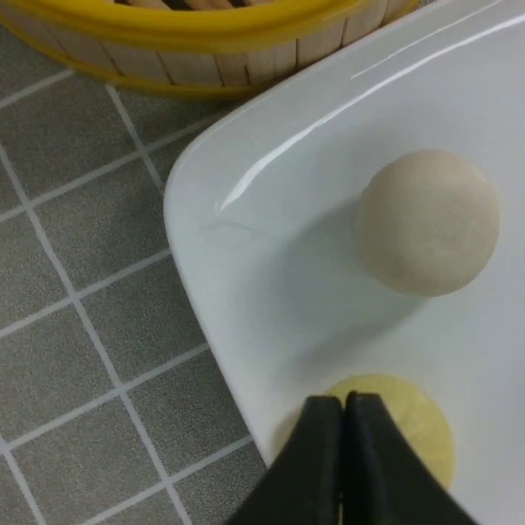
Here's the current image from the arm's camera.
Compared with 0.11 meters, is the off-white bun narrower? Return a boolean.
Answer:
True
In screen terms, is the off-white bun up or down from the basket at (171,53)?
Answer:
Down.
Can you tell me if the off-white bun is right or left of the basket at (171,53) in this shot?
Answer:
Right.
